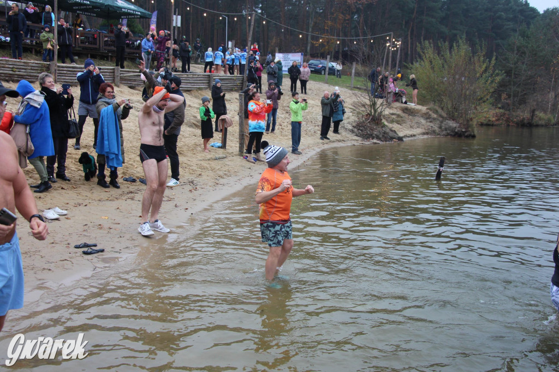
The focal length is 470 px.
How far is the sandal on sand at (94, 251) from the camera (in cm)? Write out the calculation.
Opposite edges: (81, 252), (104, 249)
True size: about 29.6 cm
Size in the image = sqrt((104 - 81)^2 + (252 - 249)^2) = 23 px
Distance = focal length * true size / size in the image = 470 * 29.6 / 23 = 604.9 cm
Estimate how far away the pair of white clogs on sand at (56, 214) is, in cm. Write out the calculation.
Opposite edges: (43, 216), (66, 210)
True size: about 35.9 cm
Size in the image = sqrt((66 - 43)^2 + (216 - 210)^2) = 24 px
Distance = focal length * true size / size in the image = 470 * 35.9 / 24 = 703.0 cm
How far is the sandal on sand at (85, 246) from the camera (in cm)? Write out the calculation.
Opposite edges: (73, 246), (97, 244)
True size: about 31.0 cm
Size in the image = sqrt((97 - 73)^2 + (246 - 244)^2) = 24 px
Distance = focal length * true size / size in the image = 470 * 31.0 / 24 = 607.1 cm
